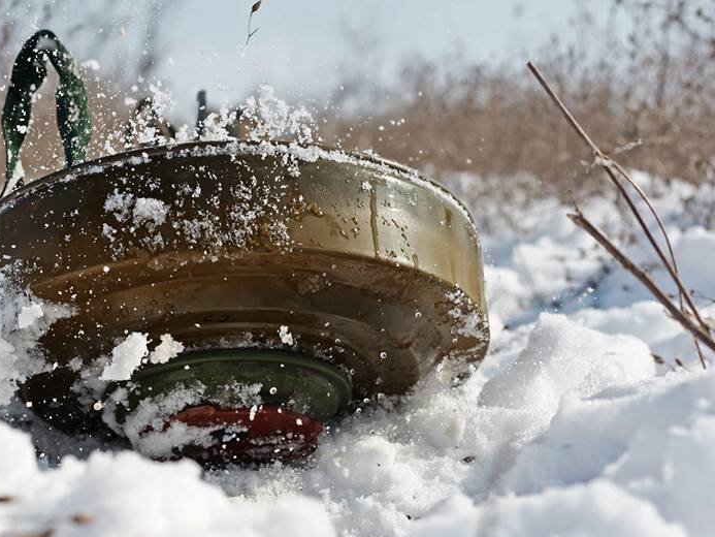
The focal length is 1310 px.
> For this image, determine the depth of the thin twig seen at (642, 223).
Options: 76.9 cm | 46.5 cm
76.9 cm
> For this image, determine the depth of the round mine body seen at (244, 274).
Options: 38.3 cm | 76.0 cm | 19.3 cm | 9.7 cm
76.0 cm
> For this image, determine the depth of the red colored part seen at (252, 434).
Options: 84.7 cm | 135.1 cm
84.7 cm
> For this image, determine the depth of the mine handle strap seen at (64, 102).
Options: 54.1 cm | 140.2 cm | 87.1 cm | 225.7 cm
87.1 cm
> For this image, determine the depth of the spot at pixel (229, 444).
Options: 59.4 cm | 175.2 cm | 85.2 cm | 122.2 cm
85.2 cm
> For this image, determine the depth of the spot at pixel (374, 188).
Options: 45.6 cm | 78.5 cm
78.5 cm
